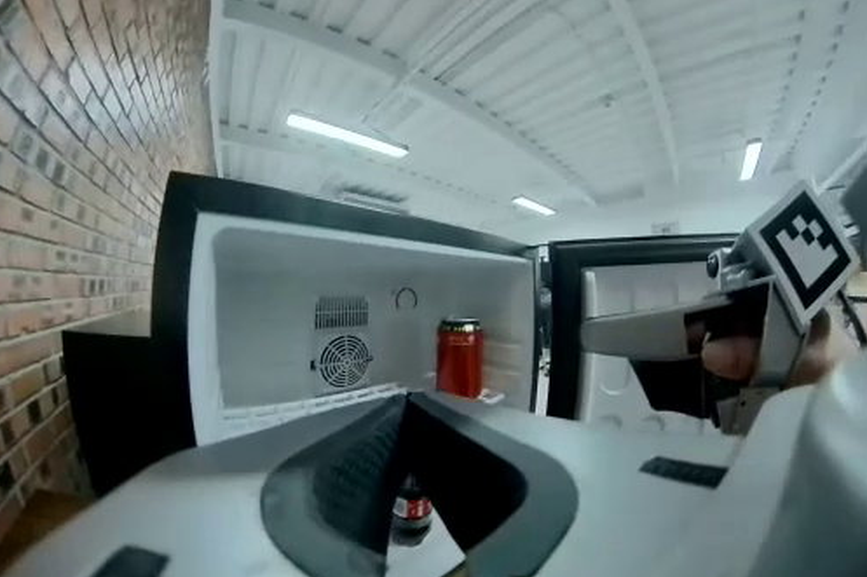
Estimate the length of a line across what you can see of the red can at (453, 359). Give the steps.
True size ~ 6.1 cm
Edges: (436, 359), (482, 359)
Size in the image = 482 - 436 = 46 px
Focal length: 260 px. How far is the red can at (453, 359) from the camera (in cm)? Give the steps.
Depth = focal length * true size / size in the image = 260 * 6.1 / 46 = 34.5 cm
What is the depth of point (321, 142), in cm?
277.2
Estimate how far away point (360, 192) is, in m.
3.90
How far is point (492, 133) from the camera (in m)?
2.29
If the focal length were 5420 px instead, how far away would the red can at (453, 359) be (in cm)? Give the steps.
Depth = focal length * true size / size in the image = 5420 * 6.1 / 46 = 718.7 cm
